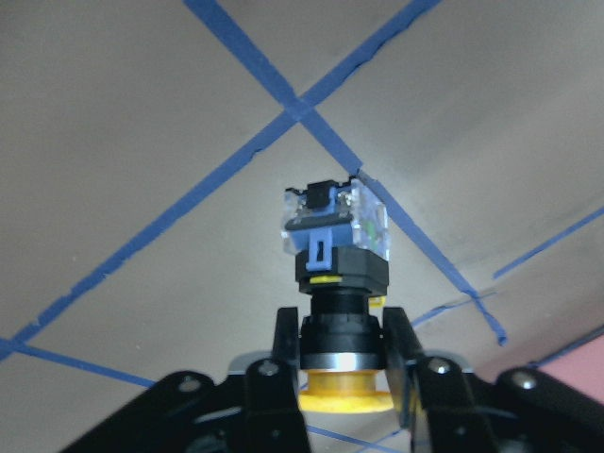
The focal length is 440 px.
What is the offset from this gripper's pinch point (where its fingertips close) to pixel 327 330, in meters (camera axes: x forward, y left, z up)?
(-0.019, 0.006, 0.005)

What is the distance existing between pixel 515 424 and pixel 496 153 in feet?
0.67

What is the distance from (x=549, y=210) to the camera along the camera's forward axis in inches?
12.80

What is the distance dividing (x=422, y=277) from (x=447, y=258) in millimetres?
25

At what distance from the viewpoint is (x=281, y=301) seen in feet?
1.05

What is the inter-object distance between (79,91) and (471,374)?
0.595 ft

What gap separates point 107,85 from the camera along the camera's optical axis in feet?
0.61

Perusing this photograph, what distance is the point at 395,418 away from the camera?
0.54 meters

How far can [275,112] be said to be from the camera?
214 mm

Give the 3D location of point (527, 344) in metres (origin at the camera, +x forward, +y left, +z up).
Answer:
(0.487, -0.240, -0.133)

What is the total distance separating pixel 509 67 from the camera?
230 millimetres

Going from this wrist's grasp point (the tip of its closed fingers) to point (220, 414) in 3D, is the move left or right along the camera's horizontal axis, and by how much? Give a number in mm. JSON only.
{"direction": "left", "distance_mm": 32}

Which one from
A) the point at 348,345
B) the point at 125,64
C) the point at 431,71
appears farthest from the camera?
the point at 431,71

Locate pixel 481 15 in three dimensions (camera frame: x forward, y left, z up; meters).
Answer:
(0.207, -0.081, 0.098)

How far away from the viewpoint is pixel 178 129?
0.21 meters

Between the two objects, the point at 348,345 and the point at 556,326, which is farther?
the point at 556,326

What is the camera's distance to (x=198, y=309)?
30.0cm

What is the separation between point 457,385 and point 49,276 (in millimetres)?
233

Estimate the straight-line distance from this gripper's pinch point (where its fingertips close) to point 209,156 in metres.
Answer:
0.11

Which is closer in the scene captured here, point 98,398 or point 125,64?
point 125,64

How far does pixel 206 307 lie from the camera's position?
0.30m

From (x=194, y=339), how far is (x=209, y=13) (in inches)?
8.99

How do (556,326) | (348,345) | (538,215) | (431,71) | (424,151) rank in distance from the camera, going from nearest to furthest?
(348,345), (431,71), (424,151), (538,215), (556,326)

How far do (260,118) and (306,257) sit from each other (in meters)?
0.09

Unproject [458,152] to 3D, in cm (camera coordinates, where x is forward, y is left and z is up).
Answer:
(26.2, -8.8, 4.3)

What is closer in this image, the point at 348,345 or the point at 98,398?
the point at 348,345

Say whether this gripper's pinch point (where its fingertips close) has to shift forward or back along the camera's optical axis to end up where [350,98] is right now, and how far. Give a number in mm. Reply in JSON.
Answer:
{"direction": "forward", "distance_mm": 60}
